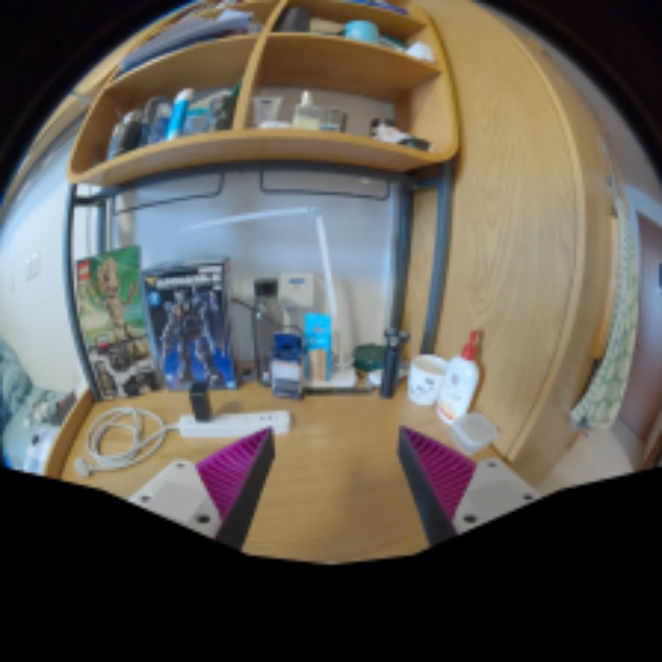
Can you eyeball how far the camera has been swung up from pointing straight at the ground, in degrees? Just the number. 68
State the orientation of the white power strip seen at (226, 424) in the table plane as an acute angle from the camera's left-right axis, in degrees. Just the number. 14
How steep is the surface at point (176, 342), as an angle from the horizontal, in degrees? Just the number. 88
